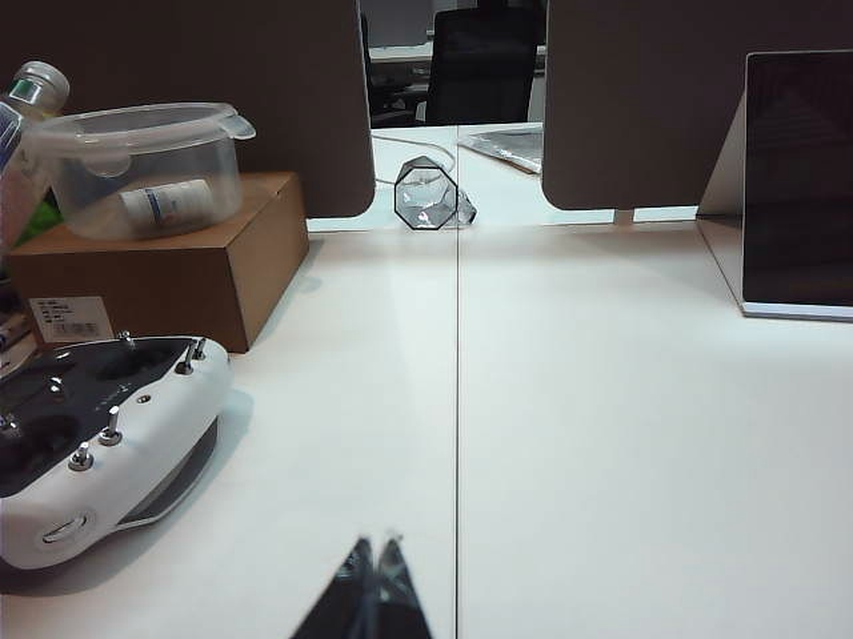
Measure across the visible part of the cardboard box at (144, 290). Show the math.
Actual span ≈ 26.4 cm
Edge pixels: (33, 321), (306, 246)
Span in pixels = √((306 − 33)² + (321 − 246)²) = 283 px
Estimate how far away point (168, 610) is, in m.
0.277
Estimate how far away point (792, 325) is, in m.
0.488
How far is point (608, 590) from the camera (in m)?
0.277
